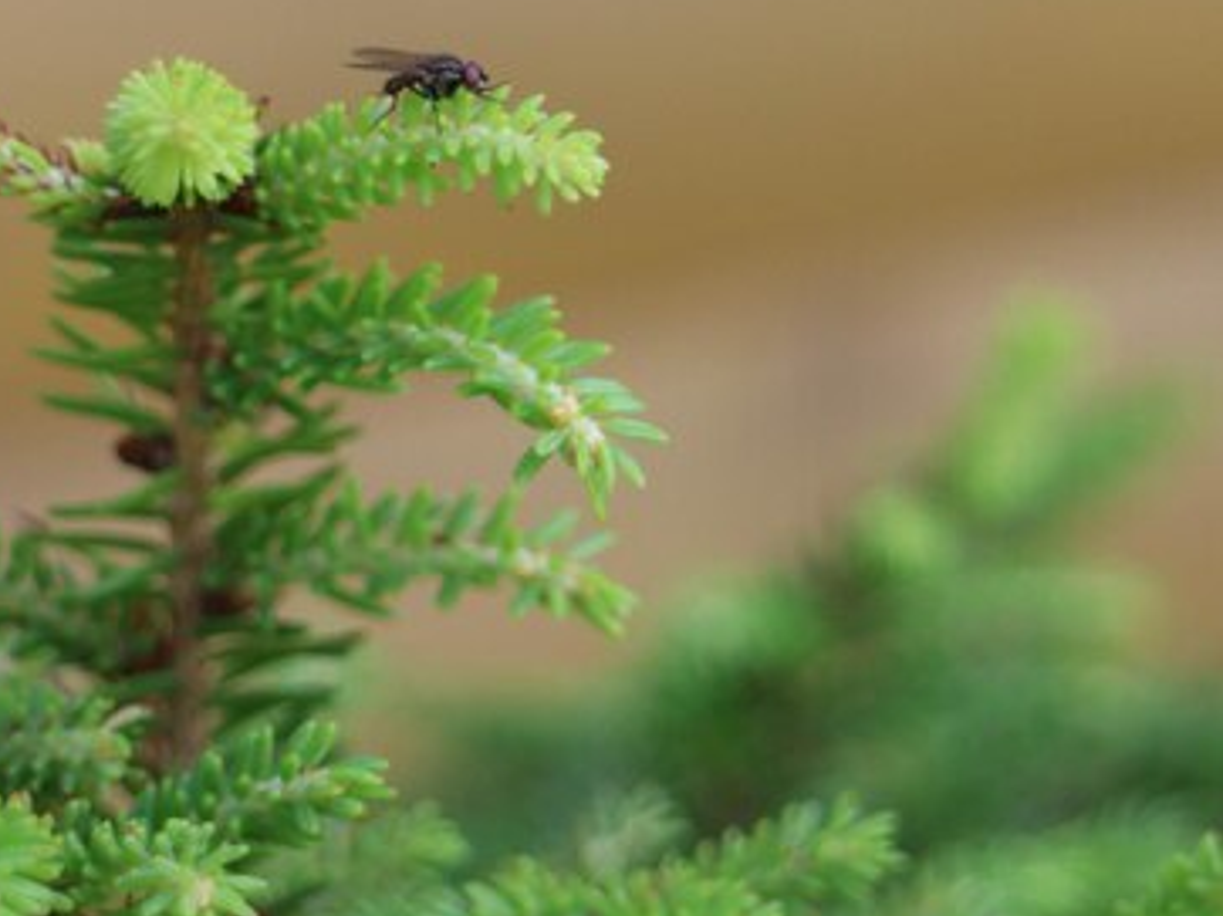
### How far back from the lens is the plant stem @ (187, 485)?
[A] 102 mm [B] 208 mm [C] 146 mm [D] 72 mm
[B]

